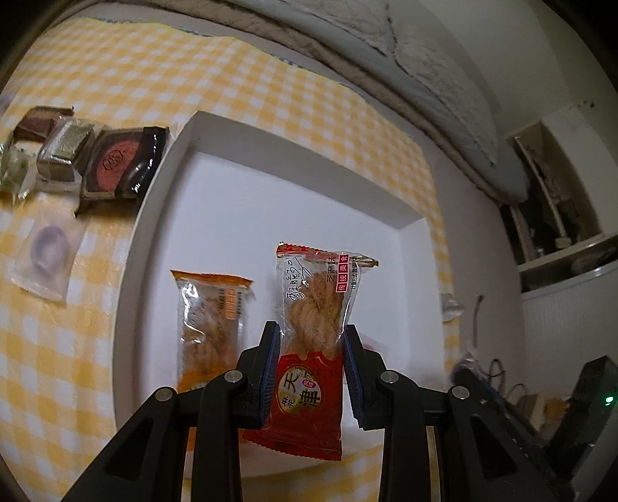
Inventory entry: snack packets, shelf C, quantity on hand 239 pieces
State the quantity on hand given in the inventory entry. 239 pieces
If you measured straight from the white box seen at (162, 216) to the orange pastry packet seen at (211, 321) with a ruler, what would you get in centimeters? Digits only. 9.9
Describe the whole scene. A black two-fingered gripper has a red and clear snack packet between its fingers, above an open white box on a yellow and white checked cloth. Another orange packet is in the box, and several small wrapped items lie on the cloth to its left. Part of a dark robot arm with a small green light shows at the right edge.
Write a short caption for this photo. Gripper holding a snack packet over a white box
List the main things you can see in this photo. White box, snack packets, small wrapped items, checked tablecloth, black gripper, robot arm
